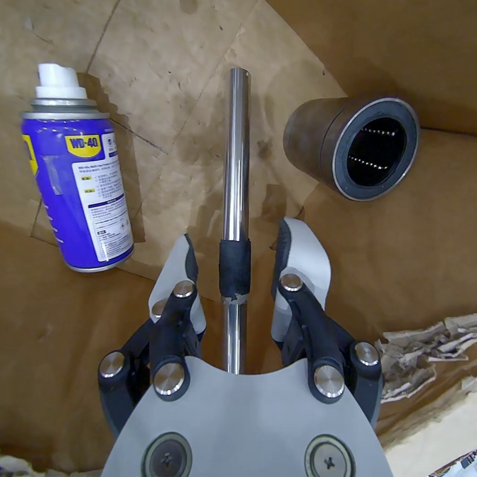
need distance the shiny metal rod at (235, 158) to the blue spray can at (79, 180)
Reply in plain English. The distance is about 8.7cm.
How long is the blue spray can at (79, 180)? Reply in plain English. Estimated 11.9cm.
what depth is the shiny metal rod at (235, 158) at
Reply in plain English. Its depth is about 10.3cm.
